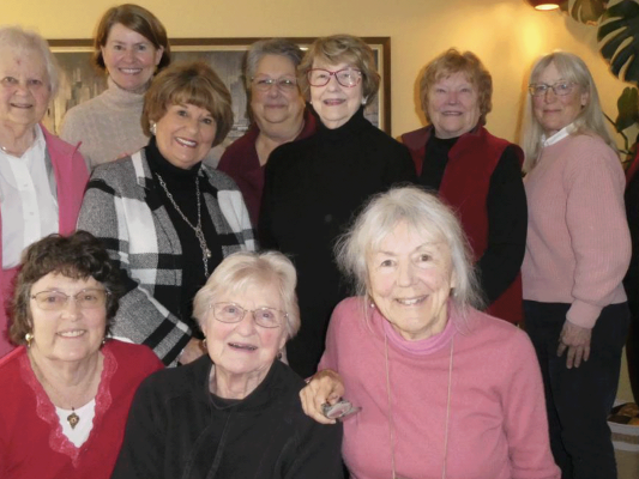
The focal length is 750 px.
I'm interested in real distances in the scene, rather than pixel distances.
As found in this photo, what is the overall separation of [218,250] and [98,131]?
824 millimetres

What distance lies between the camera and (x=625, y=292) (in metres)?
2.59

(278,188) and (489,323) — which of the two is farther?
(278,188)

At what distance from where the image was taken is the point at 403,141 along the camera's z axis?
286 cm

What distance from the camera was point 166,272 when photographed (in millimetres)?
2086

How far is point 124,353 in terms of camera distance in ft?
6.30

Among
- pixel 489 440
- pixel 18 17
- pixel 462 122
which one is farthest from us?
pixel 18 17

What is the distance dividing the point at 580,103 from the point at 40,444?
2062mm

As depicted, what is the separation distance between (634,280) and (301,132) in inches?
50.5

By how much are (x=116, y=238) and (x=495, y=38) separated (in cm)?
287

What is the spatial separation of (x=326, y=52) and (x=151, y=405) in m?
1.13

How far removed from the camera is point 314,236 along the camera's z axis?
2.19m

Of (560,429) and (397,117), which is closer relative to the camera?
(560,429)

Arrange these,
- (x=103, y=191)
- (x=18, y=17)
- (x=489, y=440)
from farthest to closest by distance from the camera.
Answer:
(x=18, y=17) → (x=103, y=191) → (x=489, y=440)

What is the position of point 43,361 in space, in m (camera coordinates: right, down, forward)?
(-0.68, 0.30, 1.82)

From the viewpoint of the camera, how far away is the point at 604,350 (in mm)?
2525

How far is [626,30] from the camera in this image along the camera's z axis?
3725 millimetres

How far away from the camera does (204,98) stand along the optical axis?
87.7 inches

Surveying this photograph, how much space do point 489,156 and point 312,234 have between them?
0.68 m

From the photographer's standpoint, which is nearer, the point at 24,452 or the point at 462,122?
the point at 24,452

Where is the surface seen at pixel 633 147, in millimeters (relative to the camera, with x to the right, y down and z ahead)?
(1379, -403, 3313)

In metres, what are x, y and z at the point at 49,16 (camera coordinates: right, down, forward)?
(-1.44, -1.19, 3.94)

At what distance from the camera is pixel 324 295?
2183mm
